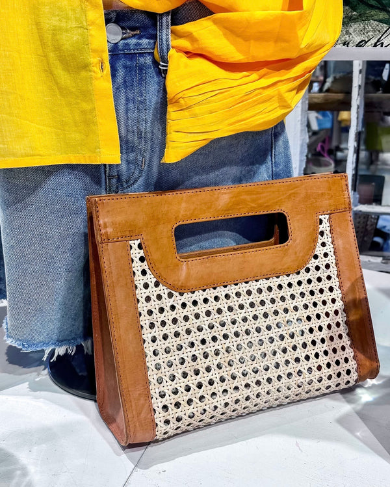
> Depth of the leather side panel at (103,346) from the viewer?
about 81.9 centimetres
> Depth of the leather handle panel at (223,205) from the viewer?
about 83.4 centimetres
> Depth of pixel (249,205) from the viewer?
about 84.7 centimetres
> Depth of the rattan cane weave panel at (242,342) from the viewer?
about 81.6 centimetres
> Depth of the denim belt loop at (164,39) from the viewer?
about 78.8 centimetres
